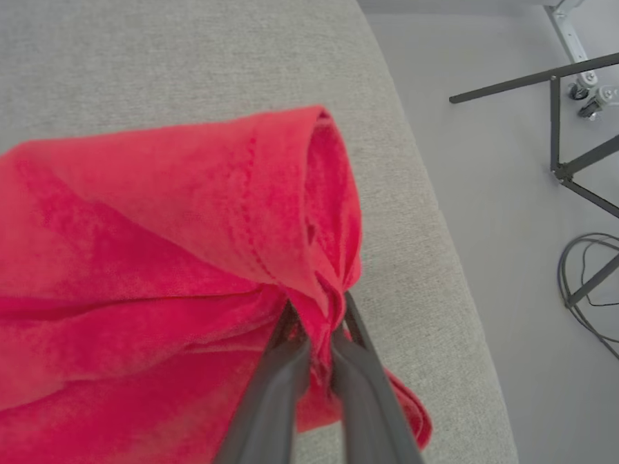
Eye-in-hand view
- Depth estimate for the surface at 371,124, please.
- 0.243 metres
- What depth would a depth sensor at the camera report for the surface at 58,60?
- 0.205 metres
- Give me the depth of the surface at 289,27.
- 0.257 metres
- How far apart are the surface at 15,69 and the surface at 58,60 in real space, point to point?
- 0.023 metres
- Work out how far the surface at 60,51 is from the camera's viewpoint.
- 0.207 metres
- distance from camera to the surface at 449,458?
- 0.191 metres
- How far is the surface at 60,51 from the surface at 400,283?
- 0.258 metres
